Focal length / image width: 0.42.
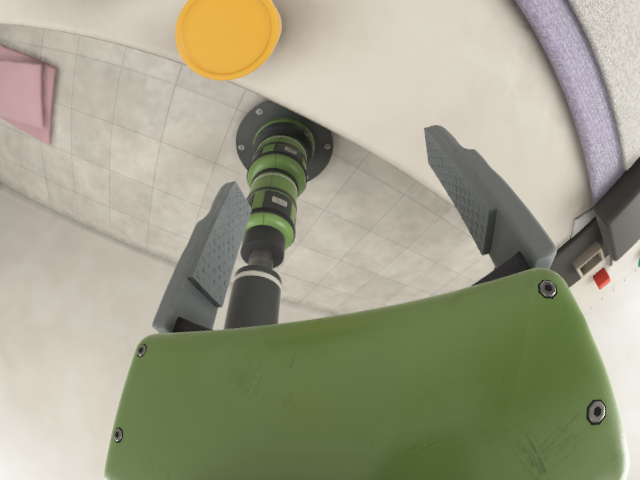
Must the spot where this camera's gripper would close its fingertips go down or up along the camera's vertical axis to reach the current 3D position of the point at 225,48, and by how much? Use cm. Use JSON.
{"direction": "up", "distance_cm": 12.1}

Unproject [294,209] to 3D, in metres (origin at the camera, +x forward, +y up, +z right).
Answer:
(0.772, 0.087, -0.073)

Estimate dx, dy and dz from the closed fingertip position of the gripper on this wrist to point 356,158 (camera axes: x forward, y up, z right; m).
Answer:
(1.051, 0.333, 0.160)

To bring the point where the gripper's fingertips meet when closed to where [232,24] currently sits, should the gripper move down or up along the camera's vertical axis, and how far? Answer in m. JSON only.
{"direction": "up", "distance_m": 0.136}

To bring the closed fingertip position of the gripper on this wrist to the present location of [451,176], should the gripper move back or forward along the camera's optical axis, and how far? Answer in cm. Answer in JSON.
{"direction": "back", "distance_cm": 4.1}

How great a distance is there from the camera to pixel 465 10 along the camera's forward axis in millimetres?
194

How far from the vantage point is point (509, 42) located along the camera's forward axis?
0.692 ft

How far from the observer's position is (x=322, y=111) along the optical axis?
0.976 feet

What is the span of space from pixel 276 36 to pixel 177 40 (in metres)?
0.087

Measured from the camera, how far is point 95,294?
1242 mm

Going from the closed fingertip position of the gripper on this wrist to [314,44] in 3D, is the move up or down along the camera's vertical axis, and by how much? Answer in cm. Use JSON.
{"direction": "up", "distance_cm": 17.2}

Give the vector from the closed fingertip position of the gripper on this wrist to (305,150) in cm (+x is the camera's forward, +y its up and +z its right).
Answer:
(85.4, 30.3, -6.1)

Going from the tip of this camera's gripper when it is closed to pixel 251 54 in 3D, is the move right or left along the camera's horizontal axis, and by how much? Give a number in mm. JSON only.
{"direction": "left", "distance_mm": 62}

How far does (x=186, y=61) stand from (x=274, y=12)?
8.6cm

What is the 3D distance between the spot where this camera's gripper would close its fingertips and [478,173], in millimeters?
78

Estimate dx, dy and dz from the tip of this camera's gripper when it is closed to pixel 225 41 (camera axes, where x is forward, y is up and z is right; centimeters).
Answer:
(3.1, 12.6, -8.4)

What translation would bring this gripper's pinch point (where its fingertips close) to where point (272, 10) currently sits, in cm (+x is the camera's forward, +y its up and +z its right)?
(1.5, 14.1, -4.3)

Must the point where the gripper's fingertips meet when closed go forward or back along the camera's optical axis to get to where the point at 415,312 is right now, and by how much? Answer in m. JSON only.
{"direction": "back", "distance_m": 0.096}

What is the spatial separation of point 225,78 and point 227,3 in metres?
0.068

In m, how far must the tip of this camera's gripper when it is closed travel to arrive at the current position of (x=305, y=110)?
0.196
